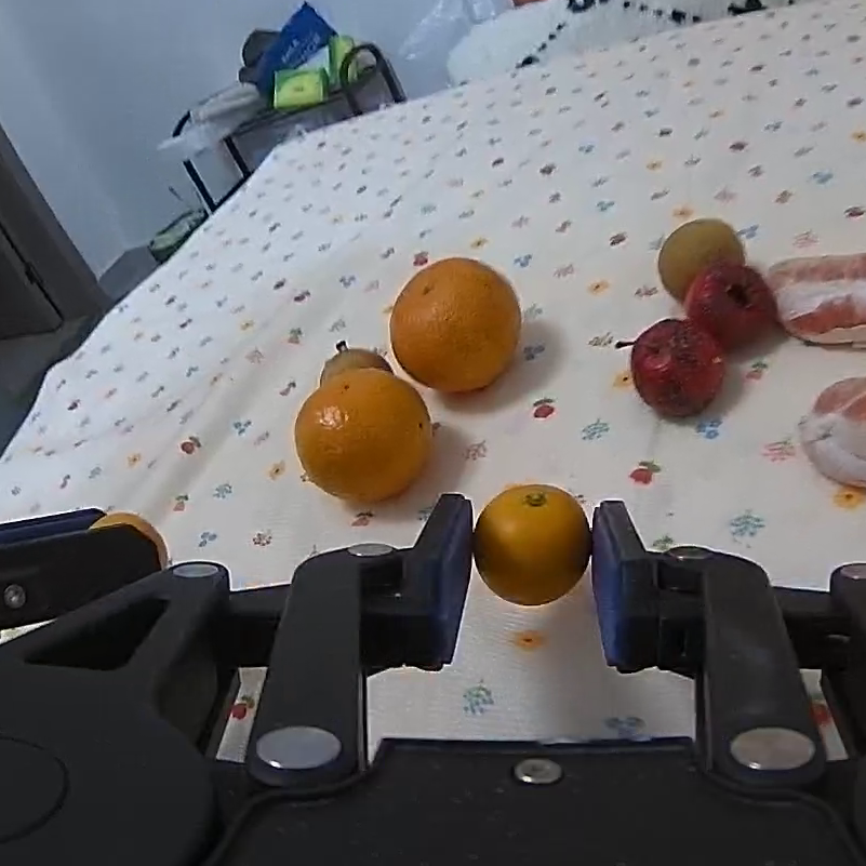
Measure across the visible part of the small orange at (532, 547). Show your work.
True size ≈ 2.0 cm
Edge pixels: (532, 483), (532, 605)
Size in the image = 605 - 483 = 122 px
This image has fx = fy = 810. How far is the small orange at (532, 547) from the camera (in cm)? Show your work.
Distance from the camera = focal length × true size / size in the image = 810 × 2.0 / 122 = 13.3 cm
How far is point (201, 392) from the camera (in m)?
0.311
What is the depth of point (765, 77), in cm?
37.2
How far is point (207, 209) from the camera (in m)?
2.222
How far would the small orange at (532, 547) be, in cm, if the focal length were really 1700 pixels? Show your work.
Distance from the camera = focal length × true size / size in the image = 1700 × 2.0 / 122 = 27.9 cm
